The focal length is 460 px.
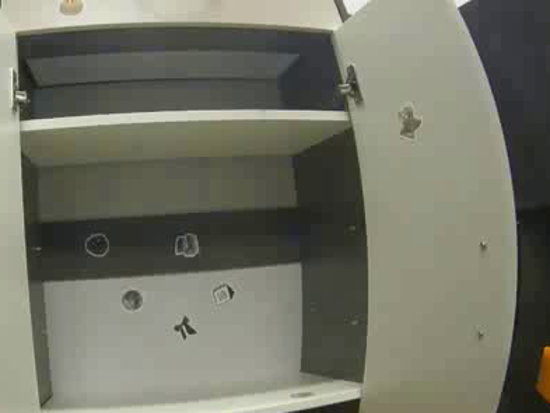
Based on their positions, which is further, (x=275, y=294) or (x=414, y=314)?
(x=275, y=294)

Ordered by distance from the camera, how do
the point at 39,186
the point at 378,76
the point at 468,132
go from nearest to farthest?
the point at 468,132, the point at 378,76, the point at 39,186

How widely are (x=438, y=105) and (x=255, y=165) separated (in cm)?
46.0

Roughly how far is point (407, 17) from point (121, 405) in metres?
0.712

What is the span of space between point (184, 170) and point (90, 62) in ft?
0.917

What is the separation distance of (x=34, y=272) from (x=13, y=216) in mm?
226

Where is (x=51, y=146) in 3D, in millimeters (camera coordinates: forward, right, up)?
(579, -315, 105)

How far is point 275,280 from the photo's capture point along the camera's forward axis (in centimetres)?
85.2

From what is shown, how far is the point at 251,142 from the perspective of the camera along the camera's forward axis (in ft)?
2.445

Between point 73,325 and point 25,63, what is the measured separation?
515 millimetres

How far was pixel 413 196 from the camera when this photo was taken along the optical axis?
20.78 inches

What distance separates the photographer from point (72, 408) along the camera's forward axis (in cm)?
53.9

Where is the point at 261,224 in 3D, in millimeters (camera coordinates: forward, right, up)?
(854, -26, -39)

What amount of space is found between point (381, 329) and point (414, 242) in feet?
0.469

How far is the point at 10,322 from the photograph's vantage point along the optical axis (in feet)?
1.174

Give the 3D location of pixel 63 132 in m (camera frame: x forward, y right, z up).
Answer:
(0.519, -0.264, 0.113)

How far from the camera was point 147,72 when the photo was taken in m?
0.745

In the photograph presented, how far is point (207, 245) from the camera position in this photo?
808 mm

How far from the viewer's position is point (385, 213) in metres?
0.586

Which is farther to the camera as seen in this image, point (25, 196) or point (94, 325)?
point (94, 325)

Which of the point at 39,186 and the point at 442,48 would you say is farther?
the point at 39,186

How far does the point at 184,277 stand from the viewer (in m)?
0.784

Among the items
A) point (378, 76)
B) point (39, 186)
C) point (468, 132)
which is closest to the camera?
point (468, 132)
